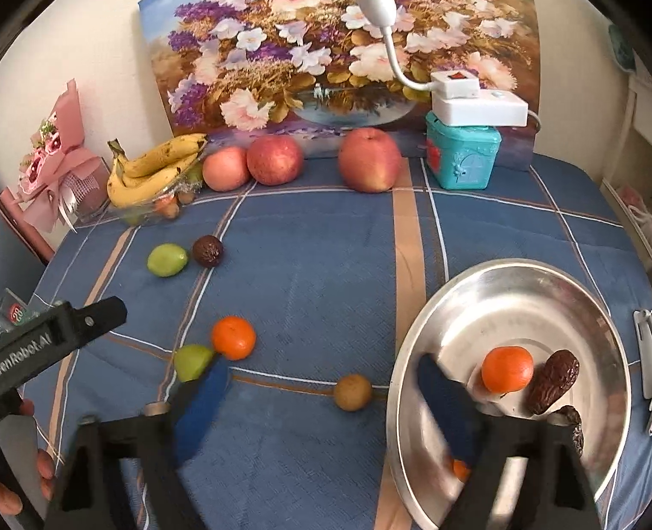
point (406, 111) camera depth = 29.9cm.
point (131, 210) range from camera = 32.1cm.
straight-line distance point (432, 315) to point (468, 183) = 20.2cm.
